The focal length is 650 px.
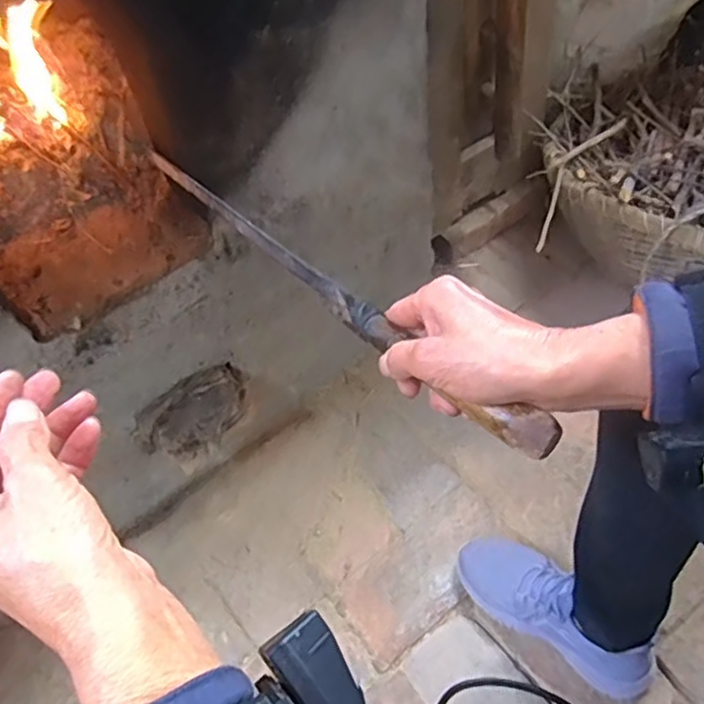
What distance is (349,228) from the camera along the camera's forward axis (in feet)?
2.76

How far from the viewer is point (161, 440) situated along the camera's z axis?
81.5cm

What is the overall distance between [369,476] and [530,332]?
1.990 feet

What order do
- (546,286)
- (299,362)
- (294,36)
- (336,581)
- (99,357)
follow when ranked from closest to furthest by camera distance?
1. (294,36)
2. (99,357)
3. (336,581)
4. (299,362)
5. (546,286)

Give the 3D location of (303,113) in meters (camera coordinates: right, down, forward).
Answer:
(-0.052, -0.255, 0.694)

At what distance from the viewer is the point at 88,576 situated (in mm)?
254

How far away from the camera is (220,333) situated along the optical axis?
0.81 metres

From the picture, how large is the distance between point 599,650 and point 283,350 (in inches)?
20.73

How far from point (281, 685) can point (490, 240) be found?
3.210 ft

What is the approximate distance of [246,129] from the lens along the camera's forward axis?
26.08 inches

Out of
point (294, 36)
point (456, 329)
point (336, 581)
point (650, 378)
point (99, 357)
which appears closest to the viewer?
point (650, 378)

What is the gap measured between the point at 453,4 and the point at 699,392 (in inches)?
25.90

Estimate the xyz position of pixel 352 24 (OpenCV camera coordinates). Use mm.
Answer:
(1, -336, 665)

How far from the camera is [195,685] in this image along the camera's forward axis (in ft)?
0.81

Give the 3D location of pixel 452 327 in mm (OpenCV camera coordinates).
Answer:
(54, -13, 348)

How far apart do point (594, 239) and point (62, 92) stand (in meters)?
0.77

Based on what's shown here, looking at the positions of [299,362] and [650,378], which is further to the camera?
[299,362]

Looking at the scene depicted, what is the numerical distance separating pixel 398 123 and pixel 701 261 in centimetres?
44.5

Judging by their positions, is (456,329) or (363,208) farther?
(363,208)

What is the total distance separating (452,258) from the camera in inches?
44.45

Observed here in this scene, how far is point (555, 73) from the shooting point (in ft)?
3.63

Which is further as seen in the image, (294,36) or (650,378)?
(294,36)

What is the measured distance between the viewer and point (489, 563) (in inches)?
30.27
